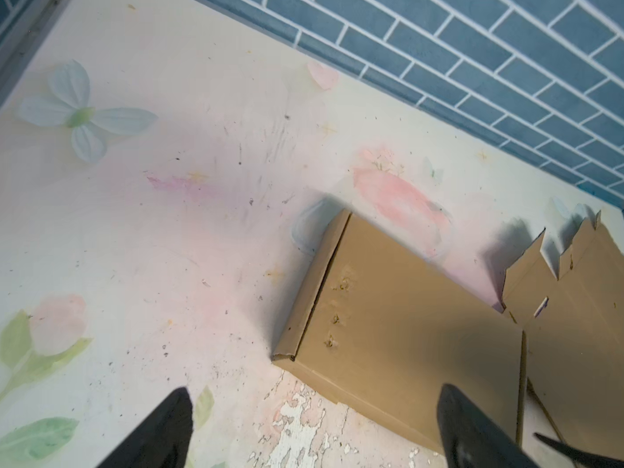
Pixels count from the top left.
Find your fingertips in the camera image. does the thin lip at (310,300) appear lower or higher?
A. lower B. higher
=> B
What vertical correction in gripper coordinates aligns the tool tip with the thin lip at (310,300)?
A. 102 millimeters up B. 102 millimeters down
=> B
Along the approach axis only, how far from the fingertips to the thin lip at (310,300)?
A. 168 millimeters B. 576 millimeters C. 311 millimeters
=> A
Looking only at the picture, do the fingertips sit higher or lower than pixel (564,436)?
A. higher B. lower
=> A
